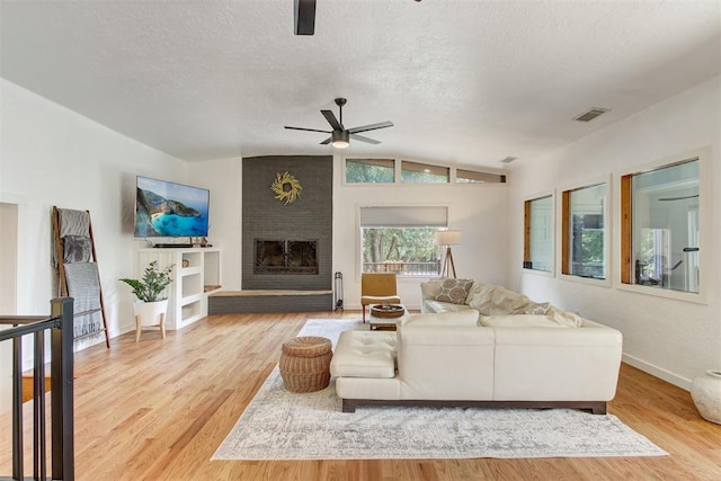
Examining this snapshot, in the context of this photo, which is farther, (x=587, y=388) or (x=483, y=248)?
(x=483, y=248)

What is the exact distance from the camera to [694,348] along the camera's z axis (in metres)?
3.35

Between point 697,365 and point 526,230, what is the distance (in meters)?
3.60

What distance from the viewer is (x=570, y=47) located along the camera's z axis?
113 inches

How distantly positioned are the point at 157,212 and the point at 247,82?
9.70ft

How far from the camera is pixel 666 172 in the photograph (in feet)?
12.5

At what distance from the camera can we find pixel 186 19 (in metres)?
2.73

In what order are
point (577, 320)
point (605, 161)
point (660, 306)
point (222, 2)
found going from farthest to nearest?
point (605, 161), point (660, 306), point (577, 320), point (222, 2)

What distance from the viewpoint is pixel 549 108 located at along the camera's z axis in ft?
13.4

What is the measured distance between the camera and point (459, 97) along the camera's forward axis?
403cm

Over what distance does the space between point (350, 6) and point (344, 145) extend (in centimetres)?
177

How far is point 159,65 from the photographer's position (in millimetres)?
3408

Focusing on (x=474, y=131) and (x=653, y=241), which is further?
(x=474, y=131)

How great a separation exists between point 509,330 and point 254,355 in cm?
289

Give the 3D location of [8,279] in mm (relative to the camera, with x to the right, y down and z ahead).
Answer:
(-3450, 386, 3771)

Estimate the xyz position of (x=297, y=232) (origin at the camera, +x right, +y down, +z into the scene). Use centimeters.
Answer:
(-121, -15, 747)

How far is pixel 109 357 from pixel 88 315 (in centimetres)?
60

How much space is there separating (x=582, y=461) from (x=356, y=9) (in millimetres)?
3224

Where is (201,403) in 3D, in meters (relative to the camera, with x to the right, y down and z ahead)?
(-1.29, 1.32, 3.11)

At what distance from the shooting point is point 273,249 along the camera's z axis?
24.6ft

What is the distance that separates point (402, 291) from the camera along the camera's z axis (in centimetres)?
746

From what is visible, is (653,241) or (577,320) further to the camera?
(653,241)

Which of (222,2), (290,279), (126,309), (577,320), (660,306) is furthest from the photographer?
(290,279)
